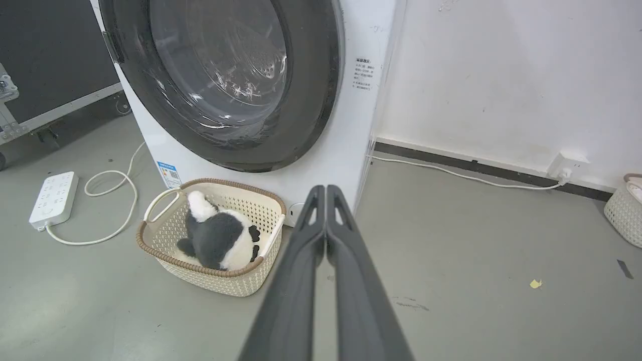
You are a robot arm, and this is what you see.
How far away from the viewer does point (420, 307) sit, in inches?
~22.6 in
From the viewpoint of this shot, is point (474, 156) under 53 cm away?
nope
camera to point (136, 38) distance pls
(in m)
~0.474 m
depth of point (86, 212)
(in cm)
~74.4 cm
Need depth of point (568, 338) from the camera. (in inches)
~20.5 in
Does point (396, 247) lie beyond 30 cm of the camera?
yep
